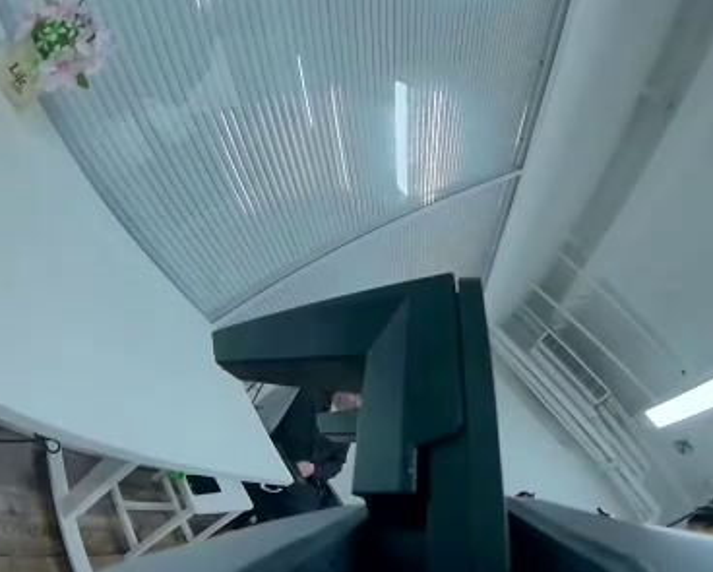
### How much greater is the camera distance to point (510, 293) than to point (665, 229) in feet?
Depth difference is 3.7 feet.

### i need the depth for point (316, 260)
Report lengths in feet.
That's 3.7 feet.

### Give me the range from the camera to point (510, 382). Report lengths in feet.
Depth: 8.8 feet.

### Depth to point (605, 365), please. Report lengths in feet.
Estimated at 6.9 feet.

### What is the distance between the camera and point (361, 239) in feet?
The depth is 3.8 feet.

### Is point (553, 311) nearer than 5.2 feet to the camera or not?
No.

